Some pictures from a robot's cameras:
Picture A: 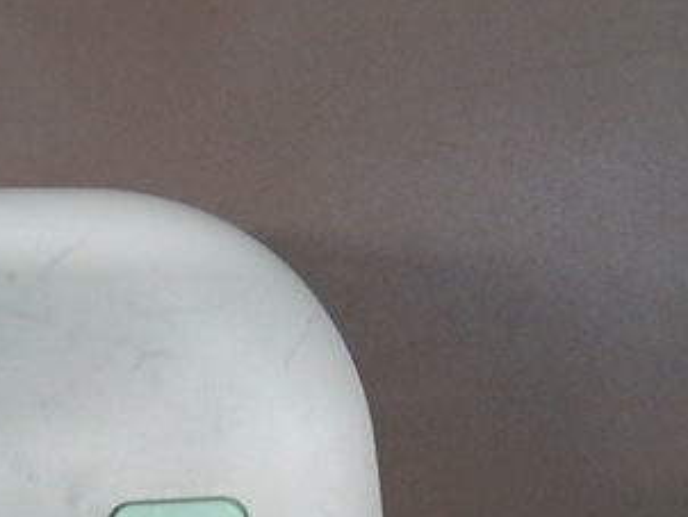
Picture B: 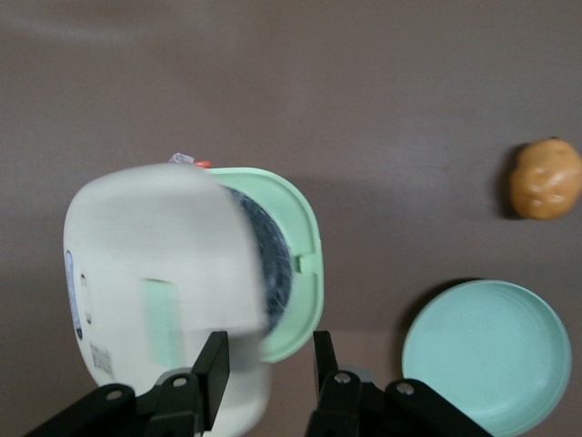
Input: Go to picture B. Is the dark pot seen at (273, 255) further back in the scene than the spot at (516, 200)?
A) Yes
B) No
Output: B) No
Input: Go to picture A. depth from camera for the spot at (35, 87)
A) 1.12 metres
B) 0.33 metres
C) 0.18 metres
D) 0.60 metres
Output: B) 0.33 metres
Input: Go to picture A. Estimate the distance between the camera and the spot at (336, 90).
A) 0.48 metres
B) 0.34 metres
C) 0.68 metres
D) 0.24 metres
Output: B) 0.34 metres
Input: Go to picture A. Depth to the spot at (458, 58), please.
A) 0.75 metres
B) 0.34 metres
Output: B) 0.34 metres
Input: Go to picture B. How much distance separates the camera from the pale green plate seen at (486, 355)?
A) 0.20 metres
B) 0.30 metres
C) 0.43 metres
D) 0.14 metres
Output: C) 0.43 metres
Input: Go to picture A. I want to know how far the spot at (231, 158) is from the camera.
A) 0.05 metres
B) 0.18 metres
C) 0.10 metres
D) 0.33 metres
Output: D) 0.33 metres
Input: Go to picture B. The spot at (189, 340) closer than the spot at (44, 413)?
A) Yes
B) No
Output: A) Yes
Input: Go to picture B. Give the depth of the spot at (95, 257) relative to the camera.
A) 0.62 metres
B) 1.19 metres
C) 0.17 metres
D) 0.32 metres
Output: C) 0.17 metres
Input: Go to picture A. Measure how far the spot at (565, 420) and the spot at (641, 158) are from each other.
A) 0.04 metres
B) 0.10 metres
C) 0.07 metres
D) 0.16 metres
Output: B) 0.10 metres
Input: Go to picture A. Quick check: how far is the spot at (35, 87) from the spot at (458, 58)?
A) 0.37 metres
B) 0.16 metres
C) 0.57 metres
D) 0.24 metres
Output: B) 0.16 metres
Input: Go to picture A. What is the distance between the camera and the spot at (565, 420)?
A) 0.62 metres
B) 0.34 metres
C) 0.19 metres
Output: B) 0.34 metres
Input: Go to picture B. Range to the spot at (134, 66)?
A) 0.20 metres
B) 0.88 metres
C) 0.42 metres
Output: C) 0.42 metres
